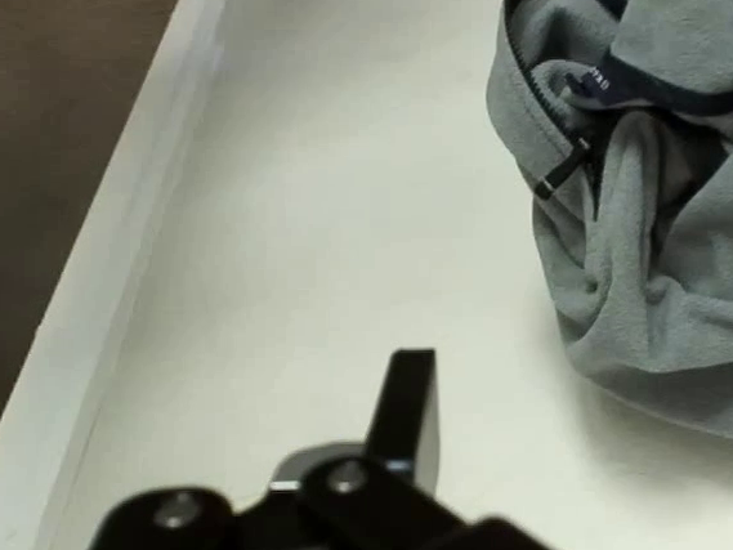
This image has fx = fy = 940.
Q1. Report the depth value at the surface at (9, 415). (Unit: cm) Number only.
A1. 79.1

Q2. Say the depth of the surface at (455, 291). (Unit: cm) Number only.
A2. 64.0

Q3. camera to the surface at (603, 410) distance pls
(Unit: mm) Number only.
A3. 516

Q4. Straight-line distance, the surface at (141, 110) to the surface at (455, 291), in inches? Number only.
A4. 21.7

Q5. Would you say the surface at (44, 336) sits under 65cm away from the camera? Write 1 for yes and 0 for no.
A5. 0

